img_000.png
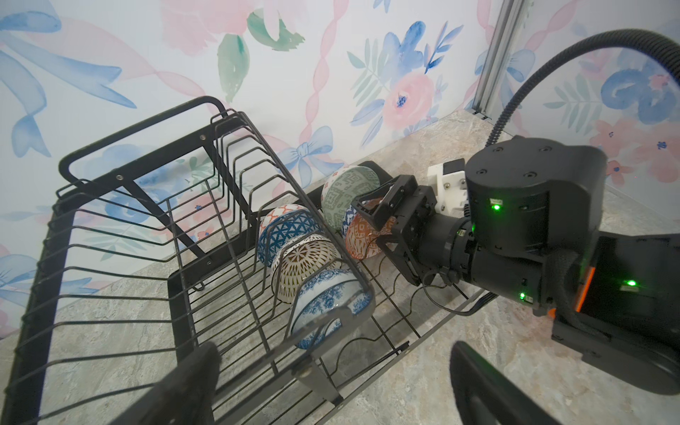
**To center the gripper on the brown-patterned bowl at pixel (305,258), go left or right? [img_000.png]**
left

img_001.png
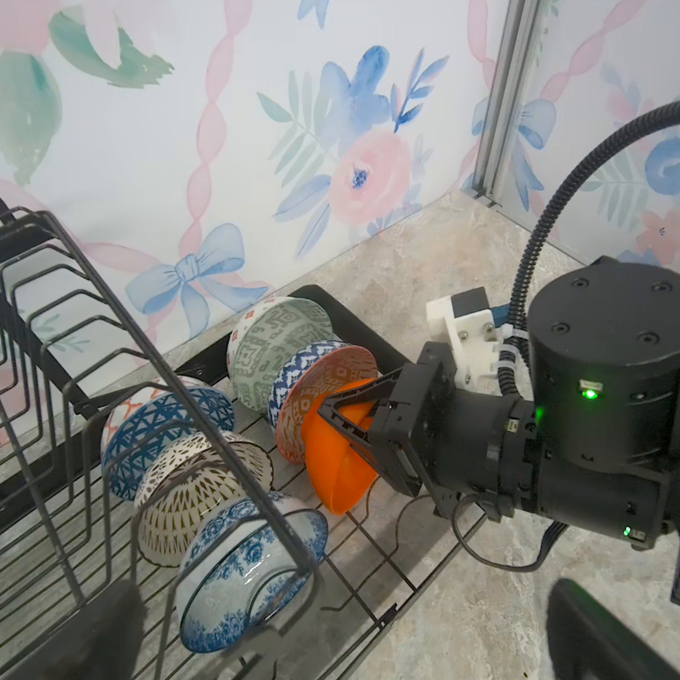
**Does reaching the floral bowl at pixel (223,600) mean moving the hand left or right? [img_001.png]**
left

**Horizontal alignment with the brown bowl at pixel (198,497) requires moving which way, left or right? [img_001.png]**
left

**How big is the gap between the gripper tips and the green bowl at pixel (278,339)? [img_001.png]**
0.301 m

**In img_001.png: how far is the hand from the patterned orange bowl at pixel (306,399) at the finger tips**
0.256 m

